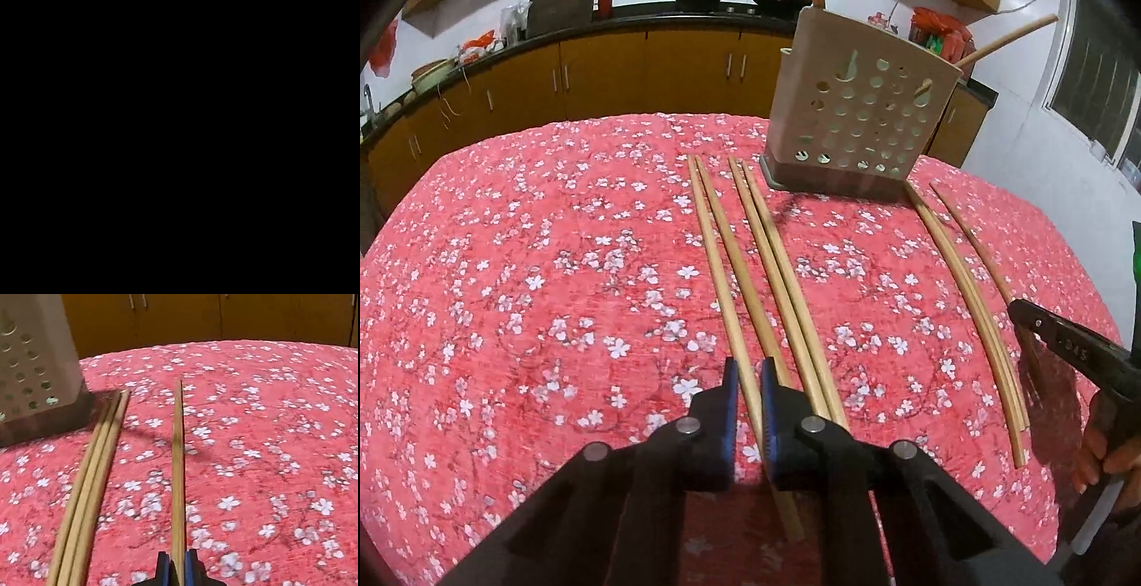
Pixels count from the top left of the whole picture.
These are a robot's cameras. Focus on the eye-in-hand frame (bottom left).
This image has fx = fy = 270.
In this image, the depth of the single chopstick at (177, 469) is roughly 6.6 in.
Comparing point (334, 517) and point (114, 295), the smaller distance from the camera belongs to point (334, 517).
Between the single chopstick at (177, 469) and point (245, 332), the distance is 52.4 in.
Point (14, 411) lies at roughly 7.9 in from the camera.
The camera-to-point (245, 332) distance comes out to 51.8 in.
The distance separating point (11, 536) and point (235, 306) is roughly 53.4 in.
